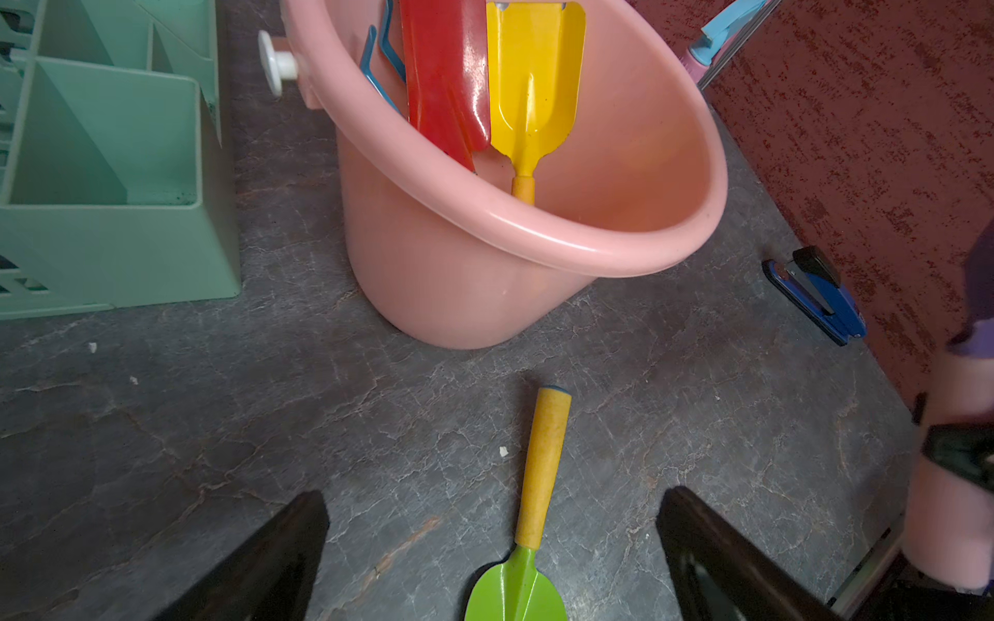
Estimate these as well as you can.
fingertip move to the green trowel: right by 1 cm / down by 17 cm / forward by 6 cm
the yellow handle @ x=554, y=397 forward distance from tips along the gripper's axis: 14 cm
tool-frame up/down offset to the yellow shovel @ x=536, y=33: up by 14 cm
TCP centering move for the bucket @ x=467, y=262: left by 1 cm / up by 4 cm
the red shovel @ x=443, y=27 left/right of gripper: left
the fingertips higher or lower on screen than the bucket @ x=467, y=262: lower
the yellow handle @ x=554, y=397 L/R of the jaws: right
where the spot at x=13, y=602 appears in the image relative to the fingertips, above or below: below
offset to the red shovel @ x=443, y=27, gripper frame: left by 3 cm / up by 13 cm / forward by 19 cm
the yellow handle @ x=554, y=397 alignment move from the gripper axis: right by 5 cm / down by 8 cm
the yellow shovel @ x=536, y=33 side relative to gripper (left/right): right
